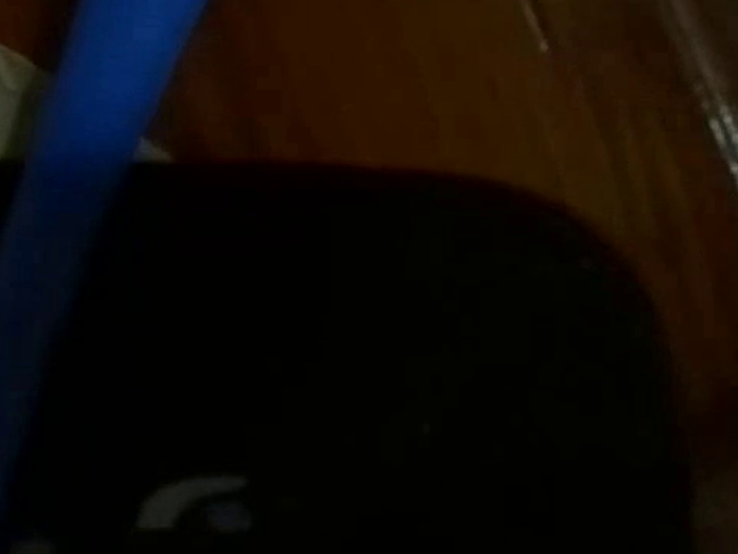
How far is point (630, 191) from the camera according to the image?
180 millimetres

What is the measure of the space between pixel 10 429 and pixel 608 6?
119 mm

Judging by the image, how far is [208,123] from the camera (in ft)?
0.634

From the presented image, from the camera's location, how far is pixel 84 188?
0.582 feet

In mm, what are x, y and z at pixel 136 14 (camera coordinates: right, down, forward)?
(-33, -38, 164)

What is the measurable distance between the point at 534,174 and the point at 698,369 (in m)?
0.041

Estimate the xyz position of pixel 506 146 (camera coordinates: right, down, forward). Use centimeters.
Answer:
(2.2, -2.1, 18.3)

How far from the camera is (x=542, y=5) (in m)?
0.178

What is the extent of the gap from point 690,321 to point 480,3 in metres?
0.061

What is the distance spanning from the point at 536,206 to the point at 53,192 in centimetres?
7.6

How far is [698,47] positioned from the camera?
17.6 centimetres

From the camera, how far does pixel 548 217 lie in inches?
7.15

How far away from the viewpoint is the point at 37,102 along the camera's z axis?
19.4 centimetres

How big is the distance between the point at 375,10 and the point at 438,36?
0.44 inches

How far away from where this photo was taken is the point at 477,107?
18.3 cm

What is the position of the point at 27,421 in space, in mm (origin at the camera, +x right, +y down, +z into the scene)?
(-58, 25, 193)

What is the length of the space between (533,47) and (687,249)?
0.040m

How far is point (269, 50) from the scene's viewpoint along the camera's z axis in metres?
0.189
